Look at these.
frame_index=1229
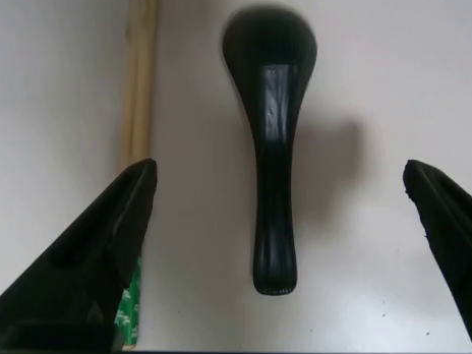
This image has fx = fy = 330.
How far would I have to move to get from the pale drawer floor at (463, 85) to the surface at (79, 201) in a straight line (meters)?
about 0.209 m
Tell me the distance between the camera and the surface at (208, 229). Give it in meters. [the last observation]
about 0.170 m
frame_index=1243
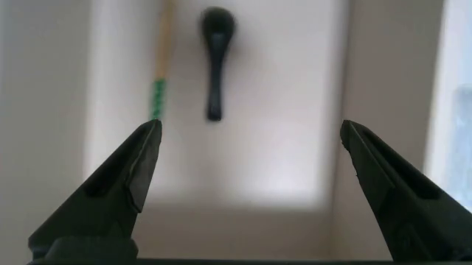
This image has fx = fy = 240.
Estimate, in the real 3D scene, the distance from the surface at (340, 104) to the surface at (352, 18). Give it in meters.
about 0.116 m
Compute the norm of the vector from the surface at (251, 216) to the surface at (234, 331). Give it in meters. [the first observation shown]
about 0.061 m
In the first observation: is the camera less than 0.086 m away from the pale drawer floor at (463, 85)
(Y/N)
N
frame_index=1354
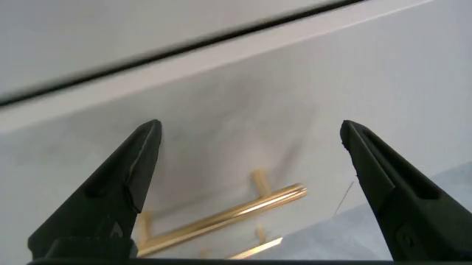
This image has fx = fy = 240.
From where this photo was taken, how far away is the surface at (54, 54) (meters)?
about 0.125 m
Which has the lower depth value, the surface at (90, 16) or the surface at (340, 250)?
the surface at (90, 16)
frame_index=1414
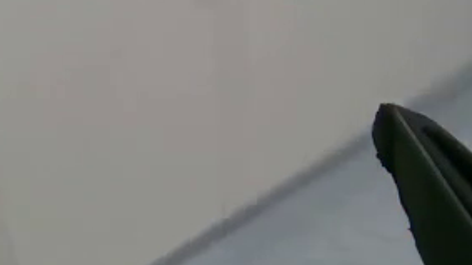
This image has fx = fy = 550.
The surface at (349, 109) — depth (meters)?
about 1.298 m
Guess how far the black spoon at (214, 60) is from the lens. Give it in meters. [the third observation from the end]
about 0.305 m
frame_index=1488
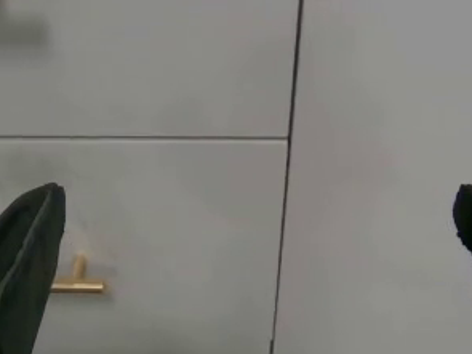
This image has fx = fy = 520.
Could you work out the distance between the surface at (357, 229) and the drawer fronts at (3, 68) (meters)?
about 0.280 m
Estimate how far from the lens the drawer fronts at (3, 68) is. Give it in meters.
about 0.312 m
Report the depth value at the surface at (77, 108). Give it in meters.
about 0.334 m
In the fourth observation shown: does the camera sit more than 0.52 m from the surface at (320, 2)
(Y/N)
Y
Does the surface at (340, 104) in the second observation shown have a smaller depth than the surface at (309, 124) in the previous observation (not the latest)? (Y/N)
Y
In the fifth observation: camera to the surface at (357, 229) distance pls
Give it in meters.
about 0.419 m
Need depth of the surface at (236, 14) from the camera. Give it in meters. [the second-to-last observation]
about 0.867 m
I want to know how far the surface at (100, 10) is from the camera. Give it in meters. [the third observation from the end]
about 0.120 m
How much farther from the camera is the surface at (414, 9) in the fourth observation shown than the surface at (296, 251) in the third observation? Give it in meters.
0.704 m
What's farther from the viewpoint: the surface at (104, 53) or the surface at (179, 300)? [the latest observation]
the surface at (179, 300)
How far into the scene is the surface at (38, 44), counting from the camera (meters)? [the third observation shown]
about 0.120 m
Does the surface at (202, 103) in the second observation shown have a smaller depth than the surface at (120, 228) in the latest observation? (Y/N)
Y
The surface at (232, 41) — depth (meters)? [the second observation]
about 0.318 m
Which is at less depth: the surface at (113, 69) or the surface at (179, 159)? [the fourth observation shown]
the surface at (113, 69)
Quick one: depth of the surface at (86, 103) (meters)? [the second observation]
about 0.297 m
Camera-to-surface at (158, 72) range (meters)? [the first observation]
about 0.171 m
